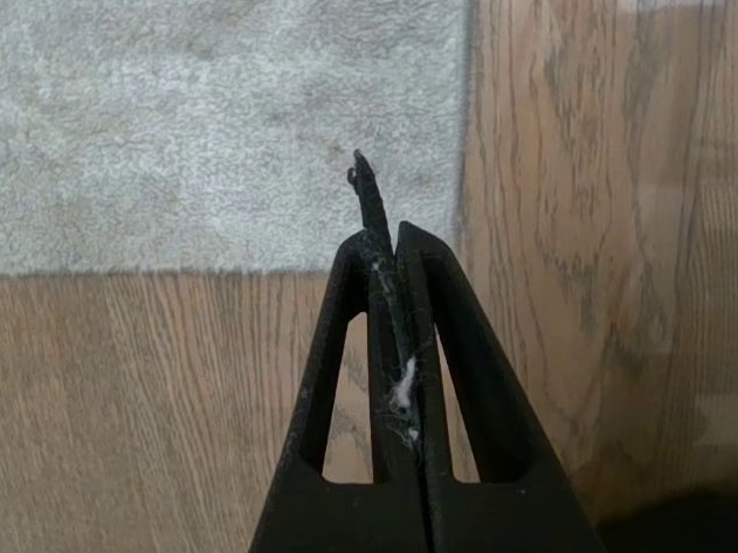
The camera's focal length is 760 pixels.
(1) What is the distance between pixel column 717, row 264 and pixel column 126, row 290, measured point to point, in inches? A rough figure will do.
Solution: About 15 inches apart.
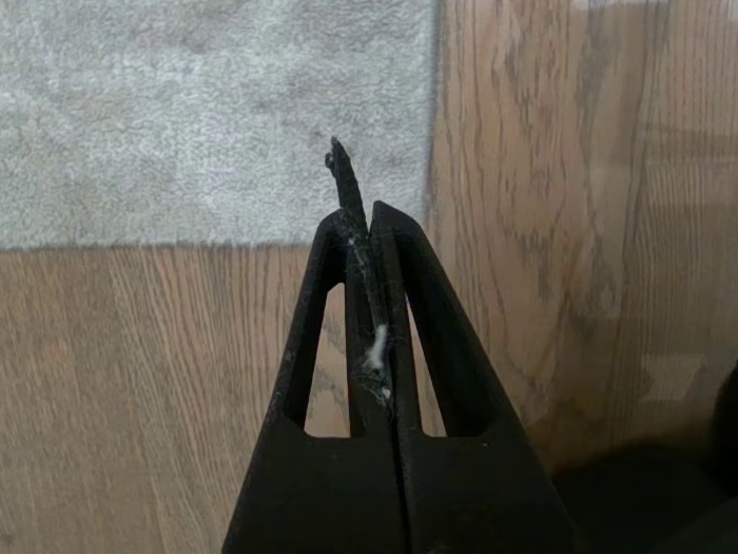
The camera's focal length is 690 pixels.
(2) What is the distance between pixel column 191, row 60 and pixel column 709, row 191, measured point to point, in inches? A rough figure will do.
Solution: About 14 inches apart.
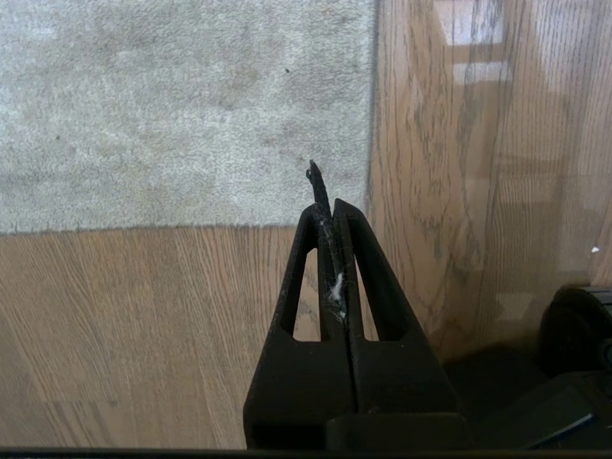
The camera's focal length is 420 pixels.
(3) What is the distance between pixel column 555, row 221 and pixel column 204, row 70, measured point to point, in inches? A rough figure will do.
Solution: About 17 inches apart.
